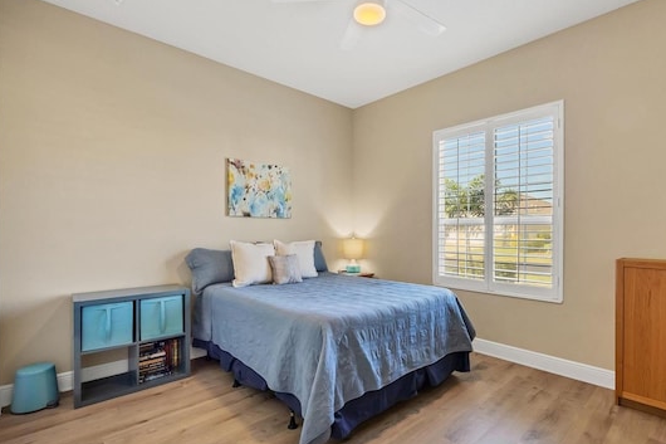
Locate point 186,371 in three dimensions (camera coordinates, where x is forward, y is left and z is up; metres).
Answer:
(2.95, 1.20, -1.25)

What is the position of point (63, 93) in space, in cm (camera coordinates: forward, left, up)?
(284, 202, 96)

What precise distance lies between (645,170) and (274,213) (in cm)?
332

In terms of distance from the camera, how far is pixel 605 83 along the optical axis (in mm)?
2592

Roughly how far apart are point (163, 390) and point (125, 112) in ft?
7.45

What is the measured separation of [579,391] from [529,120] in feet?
7.35

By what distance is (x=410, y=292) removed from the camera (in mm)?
2731

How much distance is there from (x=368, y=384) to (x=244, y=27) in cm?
288

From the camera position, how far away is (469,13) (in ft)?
8.70

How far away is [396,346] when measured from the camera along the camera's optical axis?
2.24 metres

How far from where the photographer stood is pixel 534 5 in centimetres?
254

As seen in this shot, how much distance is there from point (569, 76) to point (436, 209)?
1.65 meters

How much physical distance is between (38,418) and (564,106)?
444 cm

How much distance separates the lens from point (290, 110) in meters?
4.20

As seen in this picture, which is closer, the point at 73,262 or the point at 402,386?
the point at 402,386

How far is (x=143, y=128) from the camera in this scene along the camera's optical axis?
318cm

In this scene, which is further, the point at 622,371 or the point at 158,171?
the point at 158,171

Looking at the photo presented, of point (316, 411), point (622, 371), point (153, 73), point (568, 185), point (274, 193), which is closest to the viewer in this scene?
point (316, 411)

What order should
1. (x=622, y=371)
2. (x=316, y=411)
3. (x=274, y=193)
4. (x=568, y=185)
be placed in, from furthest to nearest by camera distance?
(x=274, y=193), (x=568, y=185), (x=622, y=371), (x=316, y=411)

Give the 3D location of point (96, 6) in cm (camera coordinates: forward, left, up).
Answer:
(284, 177, 161)

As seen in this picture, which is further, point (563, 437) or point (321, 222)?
point (321, 222)

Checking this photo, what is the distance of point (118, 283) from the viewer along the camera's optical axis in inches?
118

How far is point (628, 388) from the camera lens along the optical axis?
218 cm
